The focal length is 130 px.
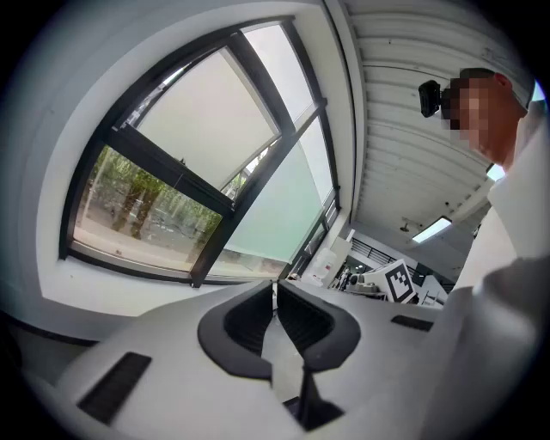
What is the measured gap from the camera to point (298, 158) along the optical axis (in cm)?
133.0

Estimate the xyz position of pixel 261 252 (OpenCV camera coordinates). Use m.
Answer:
(-0.146, 0.425, 1.577)

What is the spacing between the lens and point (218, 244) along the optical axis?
89.3cm

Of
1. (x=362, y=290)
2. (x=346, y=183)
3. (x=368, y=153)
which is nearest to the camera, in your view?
(x=362, y=290)

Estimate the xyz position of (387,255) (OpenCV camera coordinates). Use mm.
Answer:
(4024, 1333, 3634)

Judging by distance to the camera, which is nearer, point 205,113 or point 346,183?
point 205,113

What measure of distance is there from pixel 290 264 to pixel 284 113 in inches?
86.85

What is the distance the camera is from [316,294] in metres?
0.08

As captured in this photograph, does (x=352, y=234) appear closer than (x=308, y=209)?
No

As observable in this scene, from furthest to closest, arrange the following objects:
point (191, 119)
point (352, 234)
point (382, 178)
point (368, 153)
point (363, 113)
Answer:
1. point (352, 234)
2. point (382, 178)
3. point (368, 153)
4. point (363, 113)
5. point (191, 119)

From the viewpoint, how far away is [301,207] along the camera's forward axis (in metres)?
1.81

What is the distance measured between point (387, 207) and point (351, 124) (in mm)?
2108

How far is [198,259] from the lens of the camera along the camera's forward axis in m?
0.92

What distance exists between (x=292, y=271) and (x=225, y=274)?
4.872 feet

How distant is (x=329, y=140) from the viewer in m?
1.58

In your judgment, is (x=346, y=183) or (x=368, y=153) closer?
(x=368, y=153)

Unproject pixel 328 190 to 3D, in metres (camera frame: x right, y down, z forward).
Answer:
(1.090, -0.550, 2.417)

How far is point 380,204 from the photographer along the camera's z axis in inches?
94.25

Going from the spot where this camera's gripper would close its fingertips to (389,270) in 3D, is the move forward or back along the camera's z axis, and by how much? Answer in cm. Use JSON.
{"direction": "forward", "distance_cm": 3.7}

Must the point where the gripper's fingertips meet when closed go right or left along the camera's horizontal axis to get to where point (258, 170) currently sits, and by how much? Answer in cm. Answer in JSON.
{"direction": "left", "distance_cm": 12.2}

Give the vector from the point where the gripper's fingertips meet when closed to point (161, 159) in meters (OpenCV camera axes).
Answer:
(-0.532, -0.331, 0.358)

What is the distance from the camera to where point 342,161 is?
1.83 metres

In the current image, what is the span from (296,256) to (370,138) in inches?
87.46

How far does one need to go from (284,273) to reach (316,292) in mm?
2411

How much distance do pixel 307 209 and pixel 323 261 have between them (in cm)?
82.9

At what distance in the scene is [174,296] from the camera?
0.64 m

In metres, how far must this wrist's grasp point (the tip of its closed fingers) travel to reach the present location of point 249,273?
1.83
